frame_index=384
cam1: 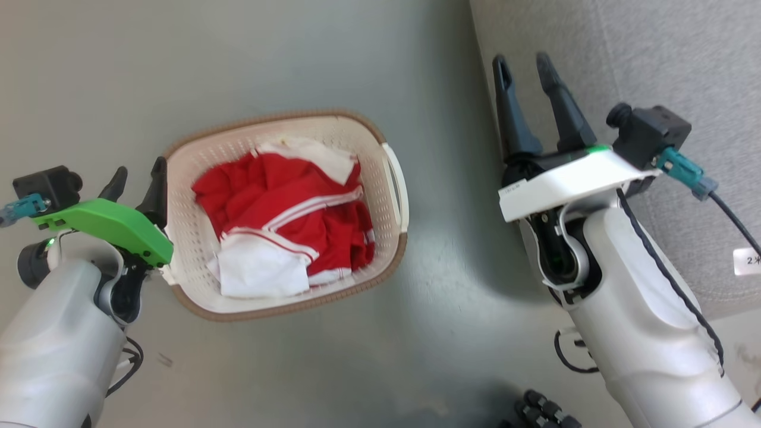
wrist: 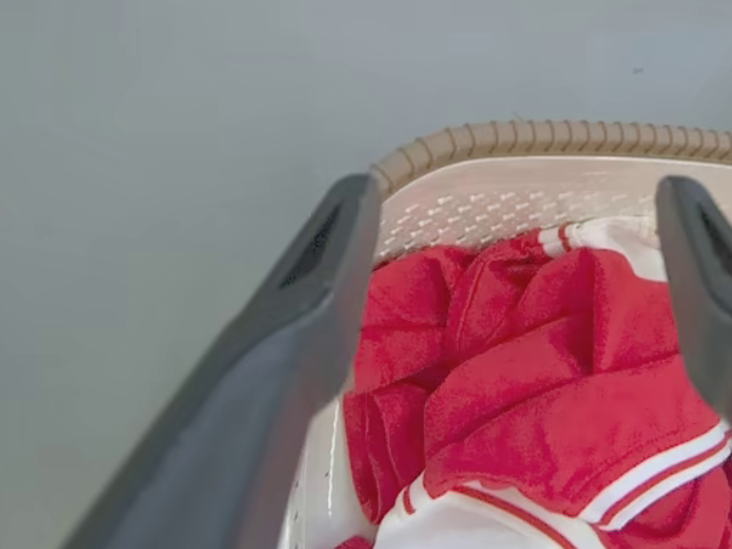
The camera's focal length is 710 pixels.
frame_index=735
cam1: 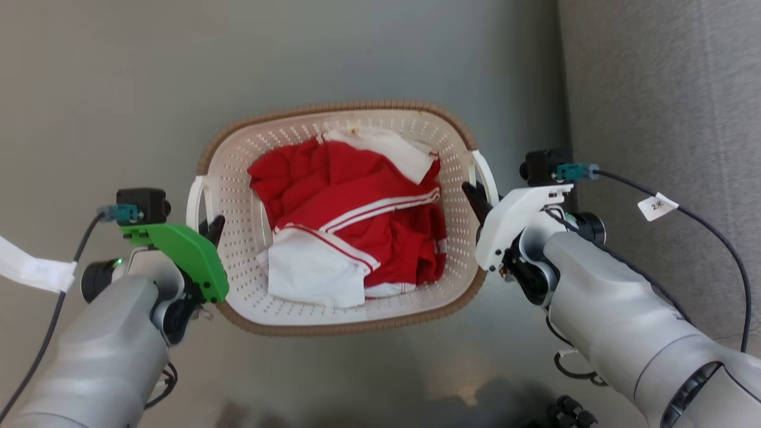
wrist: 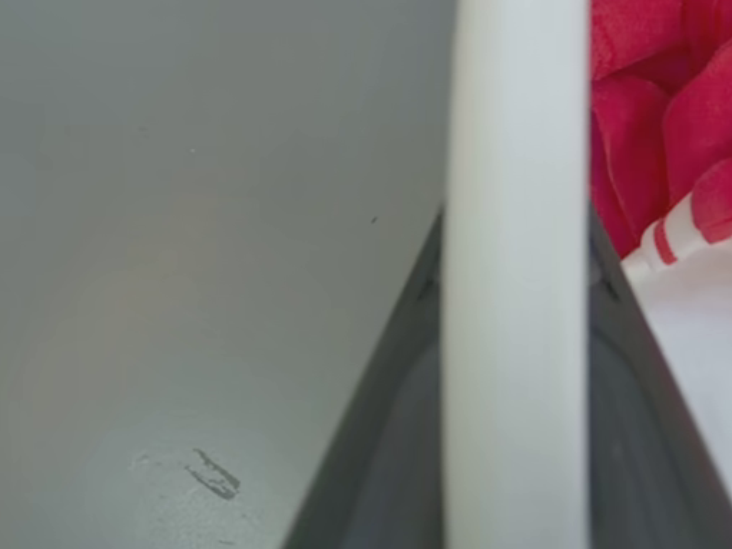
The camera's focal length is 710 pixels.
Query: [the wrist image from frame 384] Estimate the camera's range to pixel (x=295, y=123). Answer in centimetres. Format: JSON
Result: {"estimate_cm": 33.9}
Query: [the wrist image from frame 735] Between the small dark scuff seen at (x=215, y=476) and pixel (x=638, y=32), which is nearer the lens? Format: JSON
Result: {"estimate": "pixel (x=638, y=32)"}
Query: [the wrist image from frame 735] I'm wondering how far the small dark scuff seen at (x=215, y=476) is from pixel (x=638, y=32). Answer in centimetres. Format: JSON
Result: {"estimate_cm": 24.0}
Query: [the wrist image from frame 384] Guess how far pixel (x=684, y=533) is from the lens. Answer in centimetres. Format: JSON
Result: {"estimate_cm": 26.5}
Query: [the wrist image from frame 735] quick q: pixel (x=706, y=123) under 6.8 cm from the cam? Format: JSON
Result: {"estimate": false}
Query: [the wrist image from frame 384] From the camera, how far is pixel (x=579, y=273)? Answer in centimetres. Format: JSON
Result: {"estimate_cm": 28.6}
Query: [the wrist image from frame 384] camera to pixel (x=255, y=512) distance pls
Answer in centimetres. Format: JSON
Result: {"estimate_cm": 7.3}
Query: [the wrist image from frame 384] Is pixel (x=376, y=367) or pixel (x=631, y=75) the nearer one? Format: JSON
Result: {"estimate": "pixel (x=376, y=367)"}
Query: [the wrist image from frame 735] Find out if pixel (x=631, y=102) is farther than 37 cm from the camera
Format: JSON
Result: {"estimate": false}
